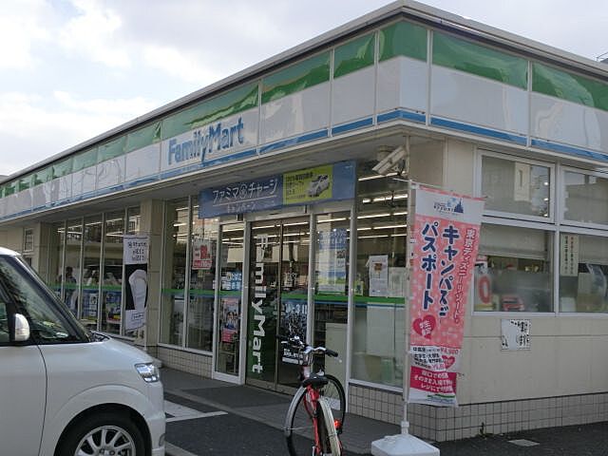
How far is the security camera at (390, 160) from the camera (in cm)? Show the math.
Opposite edges: (376, 173), (406, 148)
Real span ≈ 39.0 cm
Span in the image = sqrt((406 - 376)^2 + (173 - 148)^2) = 39 px
Focal length ≈ 740 px
Distance = focal length * real span / span in the image = 740 * 39.0 / 39 = 740.0 cm
